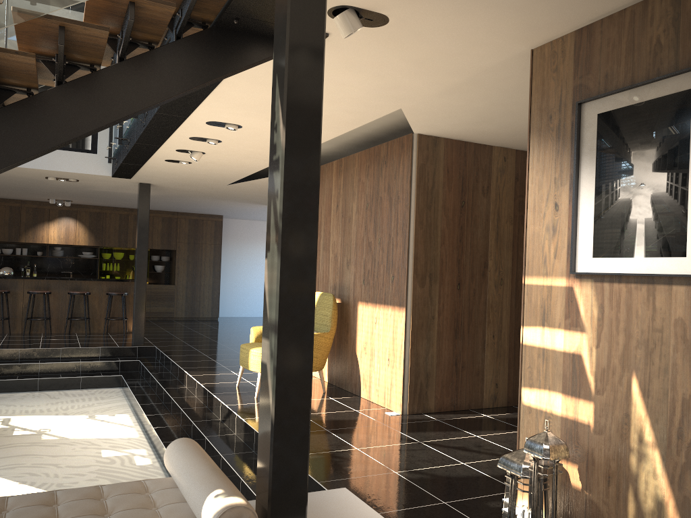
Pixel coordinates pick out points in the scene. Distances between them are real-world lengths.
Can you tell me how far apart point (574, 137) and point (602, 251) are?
640 mm

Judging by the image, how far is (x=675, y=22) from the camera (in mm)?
2709

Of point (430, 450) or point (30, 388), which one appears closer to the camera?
point (430, 450)

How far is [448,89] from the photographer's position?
4345mm

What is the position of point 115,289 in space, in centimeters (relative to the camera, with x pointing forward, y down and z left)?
(1161, 44, 447)

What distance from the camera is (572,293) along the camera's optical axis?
125 inches

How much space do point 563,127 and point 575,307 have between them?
3.24 ft

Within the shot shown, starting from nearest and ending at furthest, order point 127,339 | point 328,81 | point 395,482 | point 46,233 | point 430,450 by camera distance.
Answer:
1. point 395,482
2. point 328,81
3. point 430,450
4. point 127,339
5. point 46,233

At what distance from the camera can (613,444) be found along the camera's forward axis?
292cm

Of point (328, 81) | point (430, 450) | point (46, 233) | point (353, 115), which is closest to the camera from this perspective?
point (328, 81)

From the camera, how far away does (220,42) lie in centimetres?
334

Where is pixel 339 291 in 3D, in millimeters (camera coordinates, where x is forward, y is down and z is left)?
(7014, 288, 67)

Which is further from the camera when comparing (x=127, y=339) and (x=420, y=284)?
(x=127, y=339)

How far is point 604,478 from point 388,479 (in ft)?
4.62

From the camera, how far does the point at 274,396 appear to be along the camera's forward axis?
2491mm

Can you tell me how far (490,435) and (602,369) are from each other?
228 cm

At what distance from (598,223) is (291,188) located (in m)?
1.59

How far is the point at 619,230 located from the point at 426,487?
1969 millimetres

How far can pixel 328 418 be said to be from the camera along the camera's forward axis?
17.9 feet

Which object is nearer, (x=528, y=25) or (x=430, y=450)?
(x=528, y=25)

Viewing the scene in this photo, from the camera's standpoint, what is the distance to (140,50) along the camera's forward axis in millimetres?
3349

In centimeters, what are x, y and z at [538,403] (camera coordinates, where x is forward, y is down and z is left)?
(338, 77, -109)

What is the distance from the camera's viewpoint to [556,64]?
335cm
